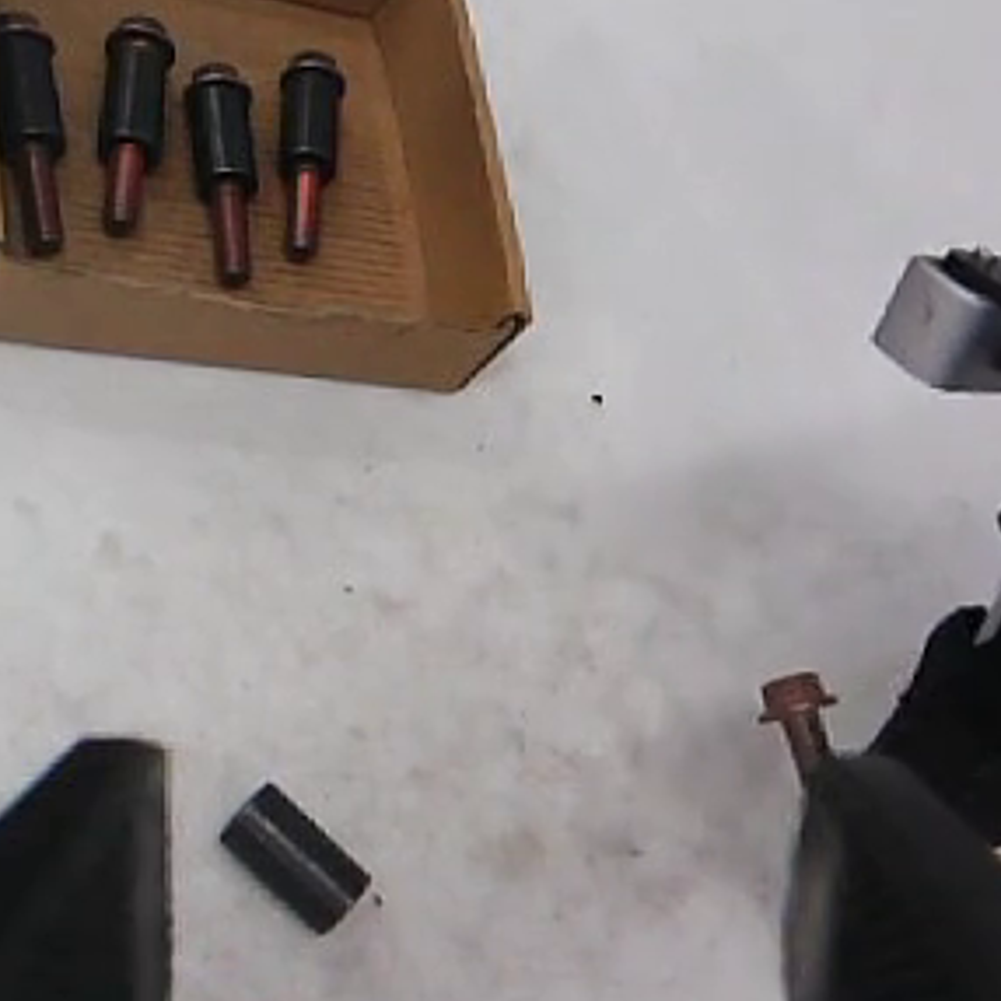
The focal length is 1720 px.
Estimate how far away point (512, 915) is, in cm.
43.0
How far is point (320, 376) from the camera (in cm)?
49.2
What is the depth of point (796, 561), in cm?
53.9
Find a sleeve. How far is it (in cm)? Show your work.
Location: (295, 862)
Endpoints: (241, 805), (347, 911)
Apparent size = sqrt((347 - 241)**2 + (911 - 805)**2) = 150 px
Actual size ~ 3.4 cm
Depth = focal length * actual size / apparent size = 1720 * 3.4 / 150 = 39.0 cm
